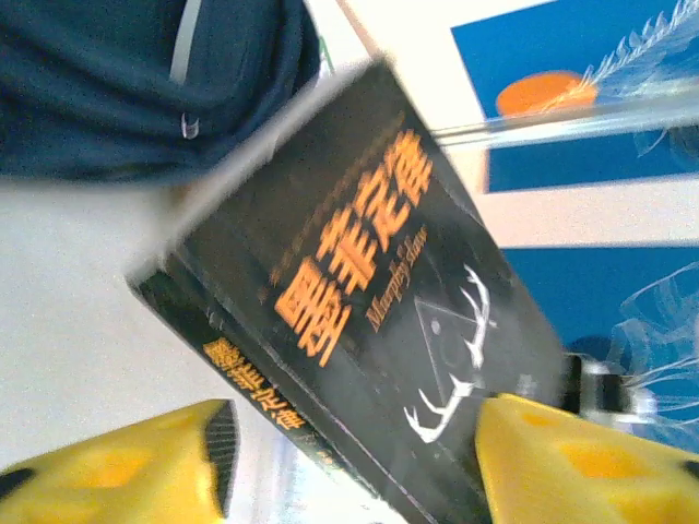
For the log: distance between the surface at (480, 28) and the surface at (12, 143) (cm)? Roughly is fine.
I'd say 61cm.

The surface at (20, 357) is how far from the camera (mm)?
I'd say 250mm.

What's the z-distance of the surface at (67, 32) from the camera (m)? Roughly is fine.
It's 0.19m away.

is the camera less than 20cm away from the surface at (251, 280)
yes

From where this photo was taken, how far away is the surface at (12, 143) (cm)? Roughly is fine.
Estimated at 20cm.

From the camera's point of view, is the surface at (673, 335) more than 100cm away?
no

